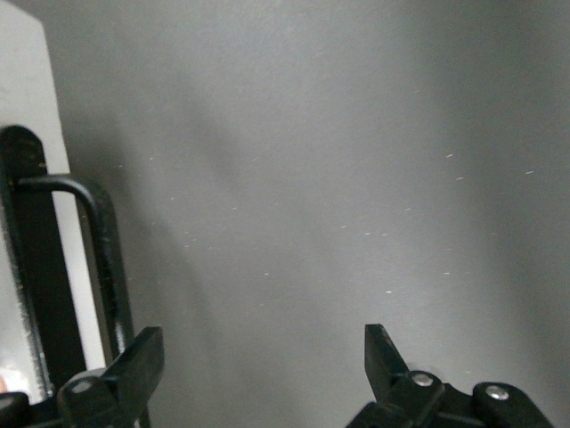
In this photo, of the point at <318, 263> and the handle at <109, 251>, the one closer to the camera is the handle at <109, 251>.
